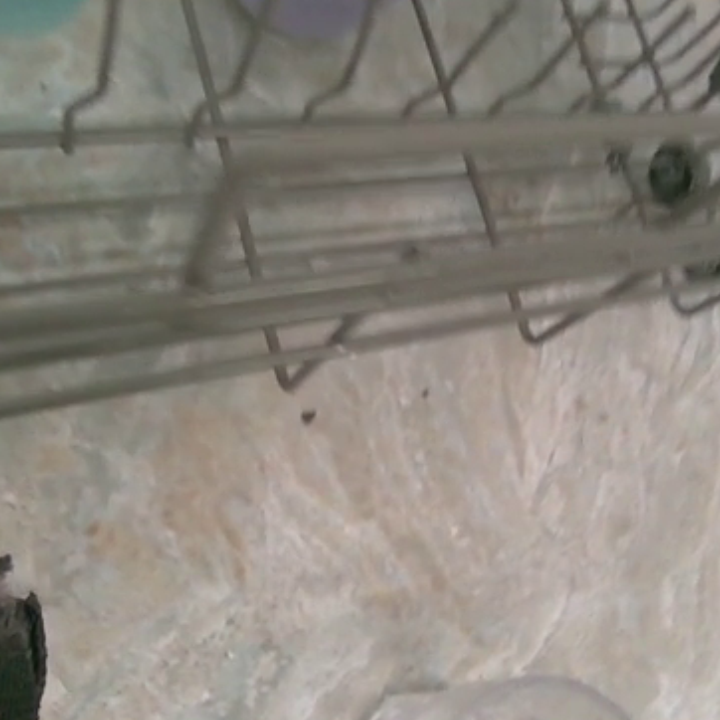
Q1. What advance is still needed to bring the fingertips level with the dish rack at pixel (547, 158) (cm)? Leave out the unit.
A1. 34.9

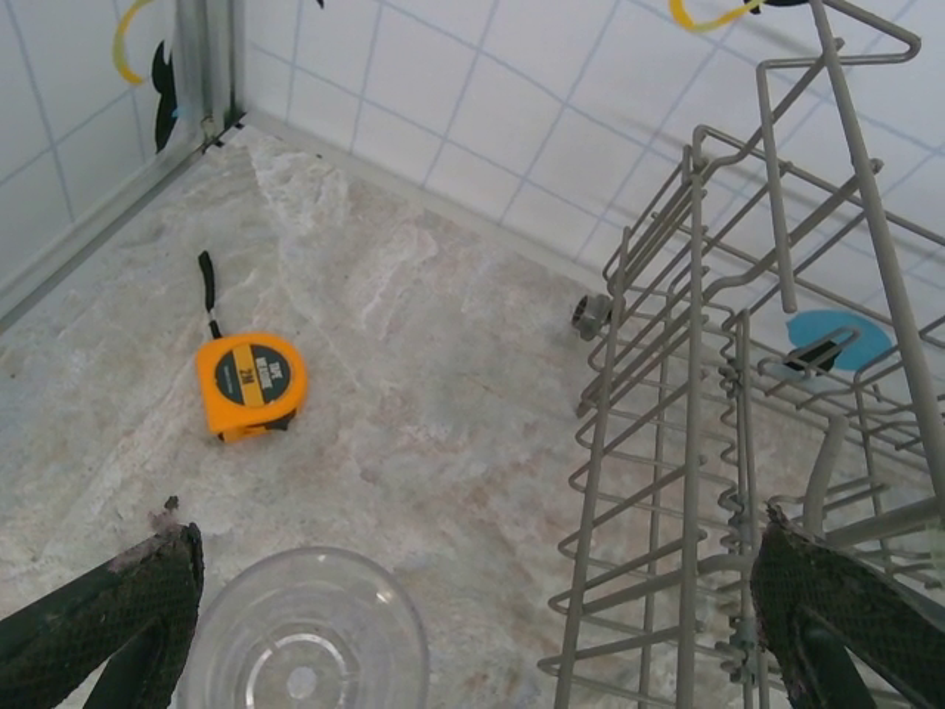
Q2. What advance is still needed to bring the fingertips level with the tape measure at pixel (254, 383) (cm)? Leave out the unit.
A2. 21.0

